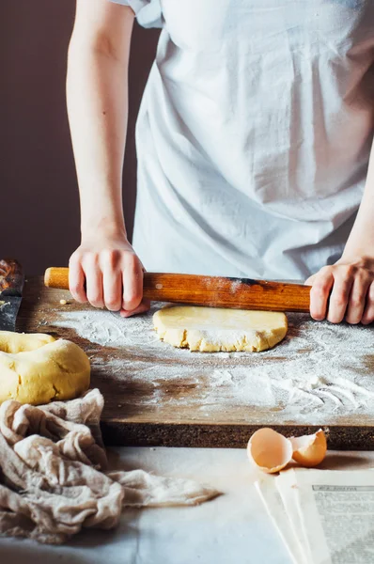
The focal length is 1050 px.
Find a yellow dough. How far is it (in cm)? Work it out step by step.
Position in the image: (219, 328)
Edges: (154, 325), (286, 331)
Size in the image = sqrt((286 - 154)**2 + (331 - 325)**2) = 132 px
Actual size ~ 15.7 cm
Depth = focal length * actual size / size in the image = 1050 * 15.7 / 132 = 124.9 cm
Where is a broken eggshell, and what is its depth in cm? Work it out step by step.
Position in the image: (285, 449)
Edges: (247, 450), (326, 448)
Size in the image = sqrt((326 - 247)**2 + (450 - 448)**2) = 79 px
Actual size ~ 7.8 cm
Depth = focal length * actual size / size in the image = 1050 * 7.8 / 79 = 103.7 cm
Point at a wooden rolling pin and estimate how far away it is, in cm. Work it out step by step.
Position in the image: (210, 290)
Edges: (44, 277), (307, 298)
Size in the image = sqrt((307 - 44)**2 + (298 - 277)**2) = 264 px
Actual size ~ 32.7 cm
Depth = focal length * actual size / size in the image = 1050 * 32.7 / 264 = 130.1 cm
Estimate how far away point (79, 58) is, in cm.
140.8
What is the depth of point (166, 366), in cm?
119.1
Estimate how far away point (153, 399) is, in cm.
111.7
